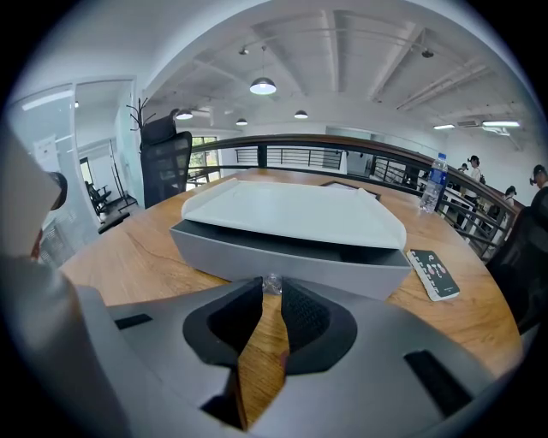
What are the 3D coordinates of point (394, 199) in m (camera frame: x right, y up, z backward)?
(0.472, 0.064, -0.401)

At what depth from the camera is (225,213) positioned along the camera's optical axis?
0.139 m

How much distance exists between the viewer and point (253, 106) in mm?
4929

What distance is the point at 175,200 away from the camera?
356 millimetres

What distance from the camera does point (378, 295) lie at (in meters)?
0.101

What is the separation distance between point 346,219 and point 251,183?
0.169 m

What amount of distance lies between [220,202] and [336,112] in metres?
6.527

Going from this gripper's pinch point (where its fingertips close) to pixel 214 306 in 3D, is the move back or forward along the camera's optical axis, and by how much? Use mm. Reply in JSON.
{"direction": "back", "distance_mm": 49}

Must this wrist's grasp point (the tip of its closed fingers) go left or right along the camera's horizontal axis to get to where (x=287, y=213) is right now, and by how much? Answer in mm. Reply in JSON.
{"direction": "right", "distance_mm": 20}

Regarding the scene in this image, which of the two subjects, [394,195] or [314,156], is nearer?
[394,195]

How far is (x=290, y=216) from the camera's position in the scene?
134mm

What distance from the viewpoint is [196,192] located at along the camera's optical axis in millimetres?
413

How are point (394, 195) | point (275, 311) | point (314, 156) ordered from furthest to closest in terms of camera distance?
1. point (314, 156)
2. point (394, 195)
3. point (275, 311)

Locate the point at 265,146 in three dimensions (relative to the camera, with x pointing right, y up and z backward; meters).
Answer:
(-0.067, 0.505, -0.872)

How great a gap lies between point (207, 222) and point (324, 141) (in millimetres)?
802

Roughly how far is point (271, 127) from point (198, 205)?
6854mm

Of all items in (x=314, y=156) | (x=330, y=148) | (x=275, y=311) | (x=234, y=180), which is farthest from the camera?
(x=314, y=156)

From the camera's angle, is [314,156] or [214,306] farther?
[314,156]

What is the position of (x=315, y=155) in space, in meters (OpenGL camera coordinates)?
(1.923, 2.888, -5.652)

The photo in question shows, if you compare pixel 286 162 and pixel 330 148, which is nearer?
pixel 330 148

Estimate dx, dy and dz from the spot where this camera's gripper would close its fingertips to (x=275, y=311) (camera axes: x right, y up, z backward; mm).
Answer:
(7, -45, -7)

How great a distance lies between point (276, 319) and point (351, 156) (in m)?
7.616

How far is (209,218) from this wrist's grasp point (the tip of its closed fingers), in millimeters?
86

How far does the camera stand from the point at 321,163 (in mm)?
5728

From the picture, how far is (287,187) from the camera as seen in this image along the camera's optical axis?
19.6 centimetres

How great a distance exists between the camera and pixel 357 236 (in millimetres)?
112
